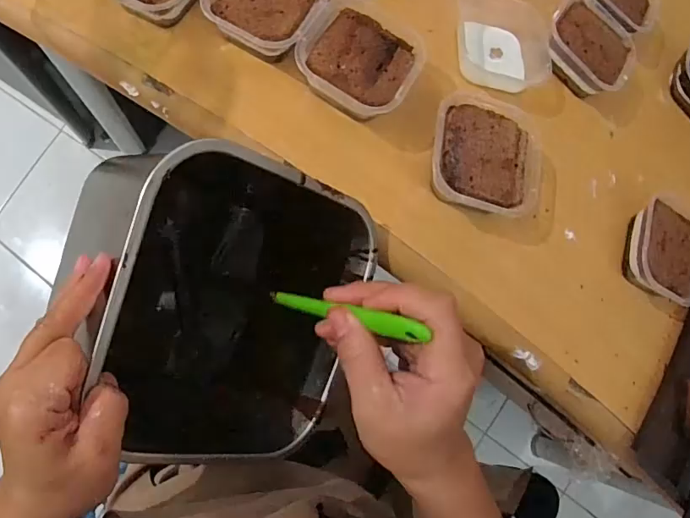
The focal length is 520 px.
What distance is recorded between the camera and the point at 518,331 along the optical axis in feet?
1.213

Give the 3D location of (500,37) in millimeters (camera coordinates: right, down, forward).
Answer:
(142, -177, 397)

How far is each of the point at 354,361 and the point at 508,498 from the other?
0.479 metres

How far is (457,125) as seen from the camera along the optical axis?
33.5cm

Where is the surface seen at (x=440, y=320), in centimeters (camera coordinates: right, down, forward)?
(4.4, 2.7, 22.9)

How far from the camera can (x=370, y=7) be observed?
1.152 feet

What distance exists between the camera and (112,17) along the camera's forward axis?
1.150ft

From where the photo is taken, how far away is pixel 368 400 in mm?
246

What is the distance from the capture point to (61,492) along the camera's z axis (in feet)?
0.659

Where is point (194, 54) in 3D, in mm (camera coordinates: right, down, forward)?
(-106, -154, 357)

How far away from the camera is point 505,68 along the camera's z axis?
396mm

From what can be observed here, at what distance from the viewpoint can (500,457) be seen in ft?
3.605

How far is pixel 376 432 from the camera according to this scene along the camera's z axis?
249 millimetres
